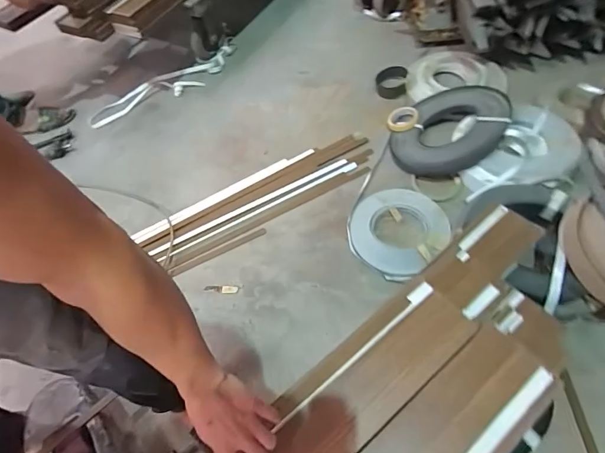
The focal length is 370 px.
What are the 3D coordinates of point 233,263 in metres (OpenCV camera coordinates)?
(-0.202, 0.110, 1.082)

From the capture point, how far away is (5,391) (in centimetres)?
97.2

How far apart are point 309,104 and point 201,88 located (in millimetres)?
474

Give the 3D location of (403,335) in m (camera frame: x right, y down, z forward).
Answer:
(0.162, 0.176, 0.594)

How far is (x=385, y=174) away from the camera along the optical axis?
1.168 metres

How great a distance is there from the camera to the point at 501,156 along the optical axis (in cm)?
110.2

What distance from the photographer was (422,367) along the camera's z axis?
21.94 inches

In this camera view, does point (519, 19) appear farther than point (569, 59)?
No

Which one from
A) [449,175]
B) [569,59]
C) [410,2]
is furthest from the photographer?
[410,2]

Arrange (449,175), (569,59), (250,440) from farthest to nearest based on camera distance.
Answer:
(569,59) → (449,175) → (250,440)

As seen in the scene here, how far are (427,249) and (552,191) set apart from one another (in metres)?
0.333

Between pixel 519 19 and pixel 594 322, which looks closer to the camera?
pixel 594 322

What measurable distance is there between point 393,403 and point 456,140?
2.894ft

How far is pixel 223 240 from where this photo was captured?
44.09 inches

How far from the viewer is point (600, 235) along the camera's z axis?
839mm

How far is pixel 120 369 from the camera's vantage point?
2.016ft

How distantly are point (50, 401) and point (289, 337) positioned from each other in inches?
22.16

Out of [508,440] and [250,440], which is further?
[508,440]

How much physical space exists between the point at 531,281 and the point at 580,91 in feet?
2.564

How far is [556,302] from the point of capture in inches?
31.35

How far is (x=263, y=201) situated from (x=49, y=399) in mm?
733

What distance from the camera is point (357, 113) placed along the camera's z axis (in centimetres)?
134.2

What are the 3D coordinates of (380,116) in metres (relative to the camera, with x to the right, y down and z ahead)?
(0.276, -0.391, 1.309)
